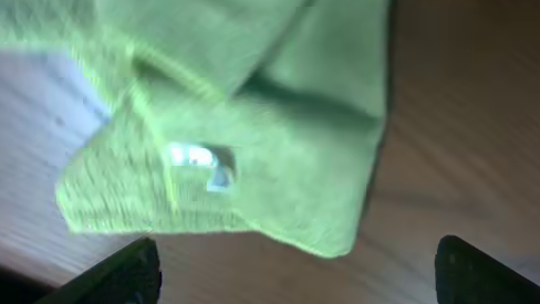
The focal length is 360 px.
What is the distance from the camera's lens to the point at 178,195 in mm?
221

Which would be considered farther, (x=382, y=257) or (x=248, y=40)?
(x=382, y=257)

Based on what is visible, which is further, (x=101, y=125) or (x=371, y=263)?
(x=371, y=263)

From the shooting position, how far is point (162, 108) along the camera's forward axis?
19.8cm

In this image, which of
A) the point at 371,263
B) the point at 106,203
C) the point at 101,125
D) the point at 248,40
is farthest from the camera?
the point at 371,263

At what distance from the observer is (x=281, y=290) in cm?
25.7

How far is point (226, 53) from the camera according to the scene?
0.185 meters

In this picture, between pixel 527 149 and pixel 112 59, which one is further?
pixel 527 149

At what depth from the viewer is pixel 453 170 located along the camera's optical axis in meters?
0.217

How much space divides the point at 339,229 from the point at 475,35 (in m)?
0.139

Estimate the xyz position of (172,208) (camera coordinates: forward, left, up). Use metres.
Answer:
(0.226, 0.060, -0.034)

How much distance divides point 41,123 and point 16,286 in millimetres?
124

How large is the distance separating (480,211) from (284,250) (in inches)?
5.20

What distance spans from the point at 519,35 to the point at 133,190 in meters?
0.237

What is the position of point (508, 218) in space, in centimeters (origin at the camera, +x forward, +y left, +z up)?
(23.2, -16.0, -4.5)

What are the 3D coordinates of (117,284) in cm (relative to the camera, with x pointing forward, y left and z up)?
(7.7, 3.1, -2.7)

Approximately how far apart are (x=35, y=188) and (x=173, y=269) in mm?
97

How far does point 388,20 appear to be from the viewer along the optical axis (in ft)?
0.589

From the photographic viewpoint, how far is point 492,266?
0.075 meters

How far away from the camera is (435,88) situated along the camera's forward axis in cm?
19.5

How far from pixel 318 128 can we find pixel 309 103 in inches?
0.61

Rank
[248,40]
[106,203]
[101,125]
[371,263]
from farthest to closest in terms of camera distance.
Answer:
[371,263], [106,203], [101,125], [248,40]

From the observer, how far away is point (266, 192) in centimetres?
21.9
